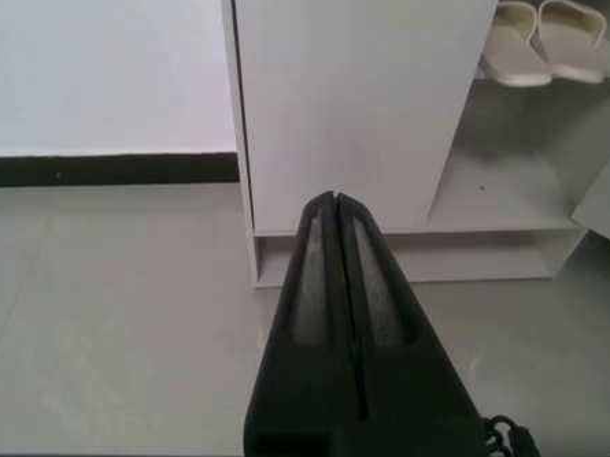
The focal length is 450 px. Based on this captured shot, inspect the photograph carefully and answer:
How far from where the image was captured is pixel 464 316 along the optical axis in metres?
0.662

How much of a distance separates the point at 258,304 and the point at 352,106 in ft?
1.108

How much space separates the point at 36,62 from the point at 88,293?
353mm

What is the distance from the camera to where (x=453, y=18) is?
394 millimetres

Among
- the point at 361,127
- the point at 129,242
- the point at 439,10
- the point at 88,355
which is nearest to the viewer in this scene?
the point at 439,10

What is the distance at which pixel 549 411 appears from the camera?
57.7 centimetres

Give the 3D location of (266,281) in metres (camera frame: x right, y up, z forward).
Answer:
(-0.060, -0.079, 0.664)

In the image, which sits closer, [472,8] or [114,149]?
[472,8]

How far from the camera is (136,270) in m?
0.688

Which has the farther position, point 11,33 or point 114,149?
point 114,149

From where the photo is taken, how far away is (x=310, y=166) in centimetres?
49.9

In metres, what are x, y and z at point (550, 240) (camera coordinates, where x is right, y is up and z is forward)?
(0.370, -0.018, 0.676)

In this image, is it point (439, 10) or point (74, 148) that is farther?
point (74, 148)

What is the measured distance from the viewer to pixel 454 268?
0.696 metres

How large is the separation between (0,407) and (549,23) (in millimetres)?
822

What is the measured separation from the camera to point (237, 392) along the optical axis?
572 millimetres

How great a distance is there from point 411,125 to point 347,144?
71mm

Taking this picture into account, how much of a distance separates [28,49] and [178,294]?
1.377ft

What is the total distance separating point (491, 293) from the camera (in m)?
0.690

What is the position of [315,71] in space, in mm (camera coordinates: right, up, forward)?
(9, 148, 418)

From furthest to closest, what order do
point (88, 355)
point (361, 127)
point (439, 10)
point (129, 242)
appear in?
1. point (129, 242)
2. point (88, 355)
3. point (361, 127)
4. point (439, 10)

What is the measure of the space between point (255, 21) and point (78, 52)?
0.398m

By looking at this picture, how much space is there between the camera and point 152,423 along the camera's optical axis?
0.541m
